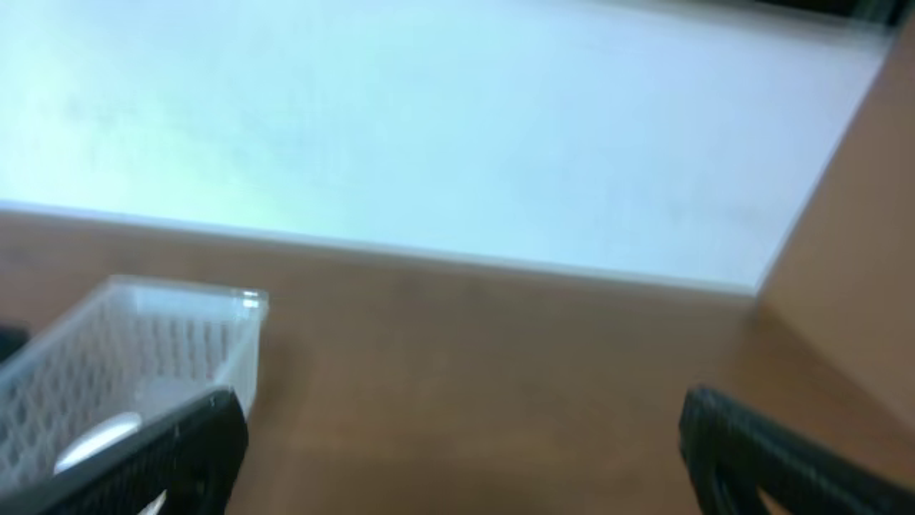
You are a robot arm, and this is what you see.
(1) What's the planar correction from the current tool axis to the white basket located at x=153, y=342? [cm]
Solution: 24.2 cm left, 14.6 cm down
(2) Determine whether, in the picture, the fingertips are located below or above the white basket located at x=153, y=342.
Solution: below
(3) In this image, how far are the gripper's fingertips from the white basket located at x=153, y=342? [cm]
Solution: 36.6 cm
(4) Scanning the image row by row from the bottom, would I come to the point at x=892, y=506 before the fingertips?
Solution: yes
